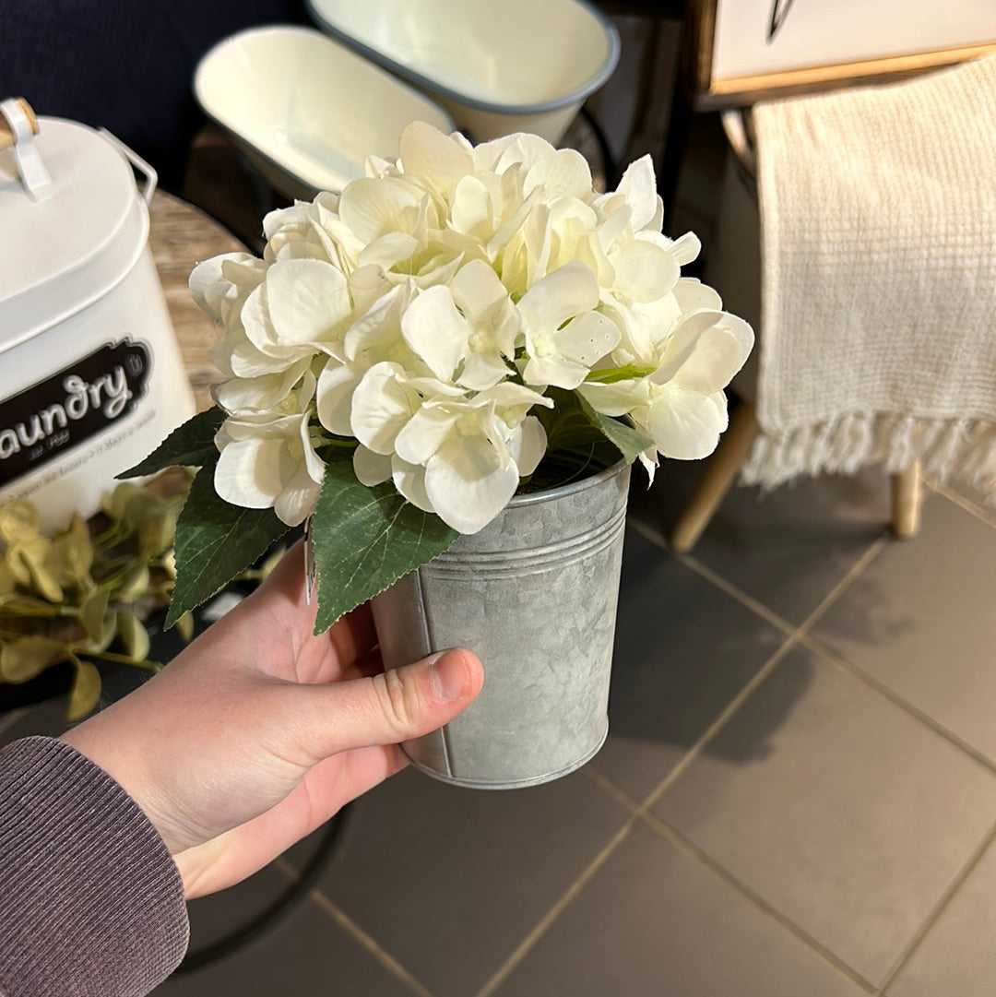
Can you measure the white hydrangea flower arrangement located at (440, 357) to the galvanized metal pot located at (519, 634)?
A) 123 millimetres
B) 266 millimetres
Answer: A) 123 millimetres
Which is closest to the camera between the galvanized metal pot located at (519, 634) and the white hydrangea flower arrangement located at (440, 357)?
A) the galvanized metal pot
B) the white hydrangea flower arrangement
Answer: B) the white hydrangea flower arrangement
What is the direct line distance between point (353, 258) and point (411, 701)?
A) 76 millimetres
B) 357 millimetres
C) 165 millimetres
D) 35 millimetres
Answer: C) 165 millimetres
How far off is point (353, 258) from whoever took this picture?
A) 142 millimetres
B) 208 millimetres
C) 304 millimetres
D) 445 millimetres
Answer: D) 445 millimetres
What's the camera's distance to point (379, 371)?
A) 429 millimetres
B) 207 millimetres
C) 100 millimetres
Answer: A) 429 millimetres
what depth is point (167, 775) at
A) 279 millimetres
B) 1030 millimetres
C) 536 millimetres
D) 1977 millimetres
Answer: C) 536 millimetres
